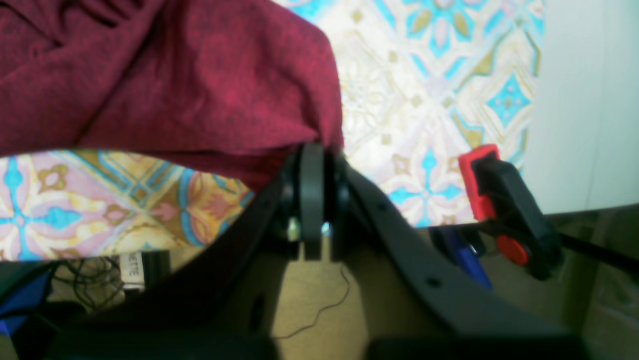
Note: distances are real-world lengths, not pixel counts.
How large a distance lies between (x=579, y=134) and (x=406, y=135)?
162mm

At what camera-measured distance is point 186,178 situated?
0.16 meters

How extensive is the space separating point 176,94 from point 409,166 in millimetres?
149

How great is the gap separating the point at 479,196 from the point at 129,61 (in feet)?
0.76

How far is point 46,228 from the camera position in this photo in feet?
0.48

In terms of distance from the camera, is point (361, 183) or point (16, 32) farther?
point (16, 32)

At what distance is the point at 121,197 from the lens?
15.3 cm

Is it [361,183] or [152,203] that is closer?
[361,183]

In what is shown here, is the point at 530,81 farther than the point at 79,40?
Yes

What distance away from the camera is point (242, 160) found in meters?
0.14

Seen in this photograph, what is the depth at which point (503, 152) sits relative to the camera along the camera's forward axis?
209mm

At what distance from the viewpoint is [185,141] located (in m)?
0.14

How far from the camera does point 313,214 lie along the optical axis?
0.311 feet

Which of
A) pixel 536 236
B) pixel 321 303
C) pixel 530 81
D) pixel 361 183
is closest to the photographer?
pixel 361 183

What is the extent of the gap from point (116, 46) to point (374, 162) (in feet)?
0.50

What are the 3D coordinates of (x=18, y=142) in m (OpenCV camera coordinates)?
(-0.140, -0.018, 0.125)

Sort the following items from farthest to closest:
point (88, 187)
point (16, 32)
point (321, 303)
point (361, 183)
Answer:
point (321, 303)
point (88, 187)
point (16, 32)
point (361, 183)

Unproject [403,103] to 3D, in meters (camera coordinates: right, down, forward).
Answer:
(0.056, -0.052, 0.183)

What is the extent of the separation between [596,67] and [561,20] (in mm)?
54

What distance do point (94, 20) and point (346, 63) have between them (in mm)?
128

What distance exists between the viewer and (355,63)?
0.559ft

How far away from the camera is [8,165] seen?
0.453 feet

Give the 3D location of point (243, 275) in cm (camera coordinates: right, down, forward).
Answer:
(-1.7, 2.1, 6.0)
